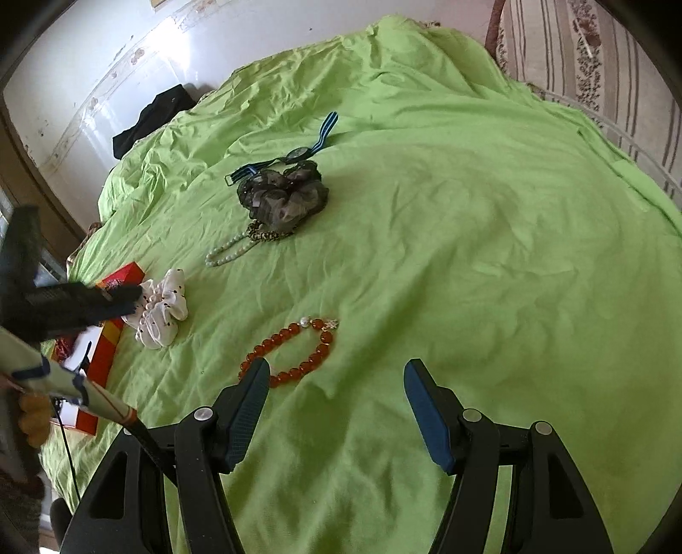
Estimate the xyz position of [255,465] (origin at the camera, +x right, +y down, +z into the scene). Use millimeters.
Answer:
(-46, 97, 121)

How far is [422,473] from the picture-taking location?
0.308ft

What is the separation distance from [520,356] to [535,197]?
0.150 meters

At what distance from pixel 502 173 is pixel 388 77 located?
0.270 meters

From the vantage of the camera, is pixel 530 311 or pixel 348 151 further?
pixel 348 151

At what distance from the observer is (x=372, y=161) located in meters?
0.286

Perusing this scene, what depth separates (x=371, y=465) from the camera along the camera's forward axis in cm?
10.6

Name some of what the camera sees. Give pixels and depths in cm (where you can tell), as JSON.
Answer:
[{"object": "black cloth", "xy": [154, 115], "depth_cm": 50.2}, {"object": "red bead bracelet", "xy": [294, 350]}]

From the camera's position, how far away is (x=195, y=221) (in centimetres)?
34.9

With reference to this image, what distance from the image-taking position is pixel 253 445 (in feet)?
0.424

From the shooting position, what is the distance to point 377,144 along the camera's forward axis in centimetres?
30.9

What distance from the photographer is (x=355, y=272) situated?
193 millimetres

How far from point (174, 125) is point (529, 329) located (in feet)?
2.433

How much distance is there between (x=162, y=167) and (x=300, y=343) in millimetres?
604

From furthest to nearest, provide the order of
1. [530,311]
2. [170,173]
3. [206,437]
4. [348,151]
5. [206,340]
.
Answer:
[170,173] > [348,151] > [206,340] > [530,311] > [206,437]

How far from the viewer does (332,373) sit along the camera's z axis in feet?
0.475

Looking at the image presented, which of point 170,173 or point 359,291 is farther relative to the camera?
point 170,173

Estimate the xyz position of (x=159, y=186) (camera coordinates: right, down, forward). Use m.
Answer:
(-0.437, -0.265, 0.496)
